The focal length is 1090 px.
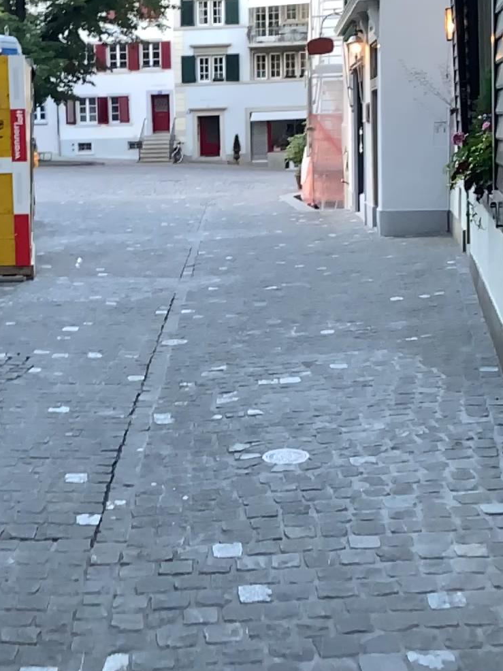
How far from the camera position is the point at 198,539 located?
356 cm

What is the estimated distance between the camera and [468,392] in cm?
513

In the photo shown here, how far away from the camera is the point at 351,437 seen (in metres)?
4.55

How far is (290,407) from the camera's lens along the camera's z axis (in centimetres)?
508

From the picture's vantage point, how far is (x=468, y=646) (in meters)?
2.77

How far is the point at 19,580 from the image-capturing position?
3253mm

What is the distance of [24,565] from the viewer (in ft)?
11.0

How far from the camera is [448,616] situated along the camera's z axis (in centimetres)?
294
